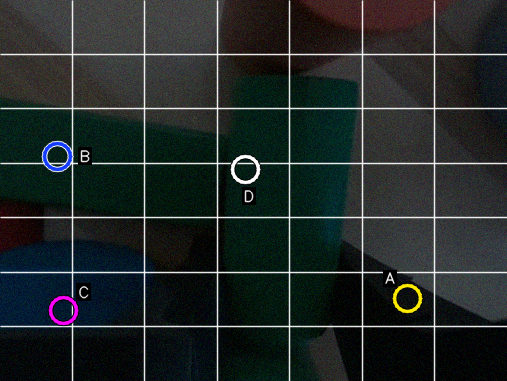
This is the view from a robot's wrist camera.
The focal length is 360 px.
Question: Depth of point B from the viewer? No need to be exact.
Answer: around 82 mm

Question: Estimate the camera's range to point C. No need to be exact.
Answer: around 81 mm

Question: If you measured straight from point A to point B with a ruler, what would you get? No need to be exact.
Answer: around 81 mm

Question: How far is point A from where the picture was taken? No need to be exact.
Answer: around 68 mm

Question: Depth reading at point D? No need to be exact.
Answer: around 83 mm

